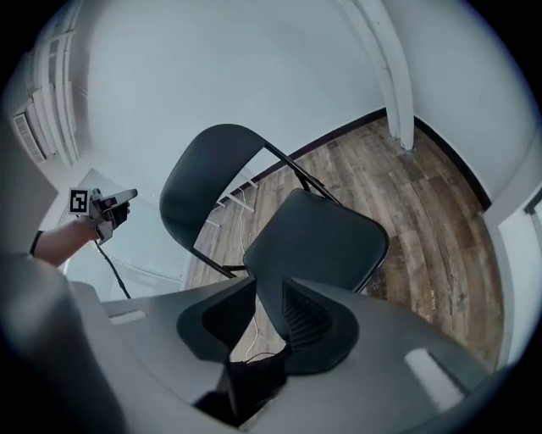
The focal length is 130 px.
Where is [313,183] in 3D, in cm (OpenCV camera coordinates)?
(14.8, -10.1, 39.4)

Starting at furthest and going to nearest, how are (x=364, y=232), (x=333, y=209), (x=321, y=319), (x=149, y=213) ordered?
1. (x=149, y=213)
2. (x=333, y=209)
3. (x=364, y=232)
4. (x=321, y=319)

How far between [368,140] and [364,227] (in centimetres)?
97.0

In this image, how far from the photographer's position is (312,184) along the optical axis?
39.7 cm

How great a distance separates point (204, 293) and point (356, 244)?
0.326 metres

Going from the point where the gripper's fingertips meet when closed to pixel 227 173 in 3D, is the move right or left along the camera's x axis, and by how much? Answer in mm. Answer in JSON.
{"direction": "left", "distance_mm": 119}

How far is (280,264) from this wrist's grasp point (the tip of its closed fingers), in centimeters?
31.3

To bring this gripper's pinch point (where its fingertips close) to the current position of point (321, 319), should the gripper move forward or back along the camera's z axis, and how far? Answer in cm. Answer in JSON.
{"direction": "back", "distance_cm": 4.5}

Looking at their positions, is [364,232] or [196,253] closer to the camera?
[364,232]

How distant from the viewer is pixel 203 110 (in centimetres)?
90.5

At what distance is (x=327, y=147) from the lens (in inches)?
41.39

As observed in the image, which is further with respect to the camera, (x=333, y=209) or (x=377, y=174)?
(x=377, y=174)

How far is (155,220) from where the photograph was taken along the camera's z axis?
6.080 feet

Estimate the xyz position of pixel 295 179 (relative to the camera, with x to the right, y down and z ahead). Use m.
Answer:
(0.256, -0.335, 1.171)

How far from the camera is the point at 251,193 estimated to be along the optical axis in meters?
1.602

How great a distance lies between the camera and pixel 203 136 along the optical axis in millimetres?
340

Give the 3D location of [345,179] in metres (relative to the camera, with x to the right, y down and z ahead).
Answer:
(0.547, -0.250, 0.804)

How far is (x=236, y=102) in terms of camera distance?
2.798ft

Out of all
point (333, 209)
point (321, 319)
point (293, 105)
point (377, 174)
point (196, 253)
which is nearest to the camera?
point (321, 319)

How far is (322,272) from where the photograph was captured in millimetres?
298

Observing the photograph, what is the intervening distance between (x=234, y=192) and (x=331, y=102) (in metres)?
1.610

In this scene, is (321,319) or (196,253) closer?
(321,319)

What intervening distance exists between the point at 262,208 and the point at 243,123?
0.845 metres

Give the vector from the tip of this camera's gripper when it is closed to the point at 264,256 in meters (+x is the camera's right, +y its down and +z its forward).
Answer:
(-0.005, 0.100, 0.353)

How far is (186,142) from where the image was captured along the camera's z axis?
1191 millimetres

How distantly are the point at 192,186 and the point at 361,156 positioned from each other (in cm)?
107.1

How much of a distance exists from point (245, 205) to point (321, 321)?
1.272m
